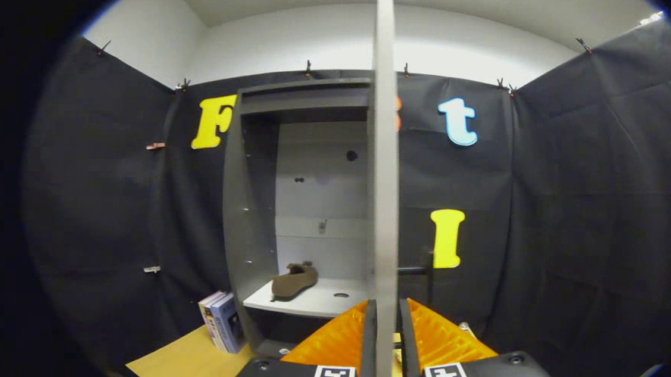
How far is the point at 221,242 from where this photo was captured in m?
0.940

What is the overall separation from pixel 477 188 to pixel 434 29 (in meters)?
1.043

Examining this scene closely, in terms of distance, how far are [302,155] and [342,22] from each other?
0.978 metres

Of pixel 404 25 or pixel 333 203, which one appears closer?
pixel 333 203

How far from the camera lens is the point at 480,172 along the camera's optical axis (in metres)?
0.922

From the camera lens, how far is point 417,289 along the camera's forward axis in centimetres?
91.2

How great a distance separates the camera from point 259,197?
693mm

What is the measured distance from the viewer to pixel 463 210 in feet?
3.007

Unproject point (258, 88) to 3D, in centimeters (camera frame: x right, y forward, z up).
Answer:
(-20.1, 54.9, 28.0)

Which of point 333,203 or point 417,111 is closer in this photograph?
point 333,203

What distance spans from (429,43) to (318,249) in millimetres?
1237

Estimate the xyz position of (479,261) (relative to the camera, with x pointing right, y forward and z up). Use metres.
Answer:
(0.607, 0.890, -0.363)

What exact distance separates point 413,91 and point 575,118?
70.8 centimetres

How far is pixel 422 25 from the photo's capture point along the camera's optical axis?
1035mm

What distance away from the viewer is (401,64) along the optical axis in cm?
102.4

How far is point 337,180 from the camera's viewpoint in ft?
2.593

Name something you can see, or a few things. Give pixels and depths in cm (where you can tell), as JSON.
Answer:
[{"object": "dark door handle", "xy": [417, 269]}, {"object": "grey shoe cabinet", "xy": [251, 219], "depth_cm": 63.7}, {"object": "brown shoe", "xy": [293, 281], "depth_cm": 58.2}, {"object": "pale shelf", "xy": [319, 300], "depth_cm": 56.1}]

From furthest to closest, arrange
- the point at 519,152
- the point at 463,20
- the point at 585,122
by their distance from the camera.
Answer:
the point at 463,20, the point at 519,152, the point at 585,122
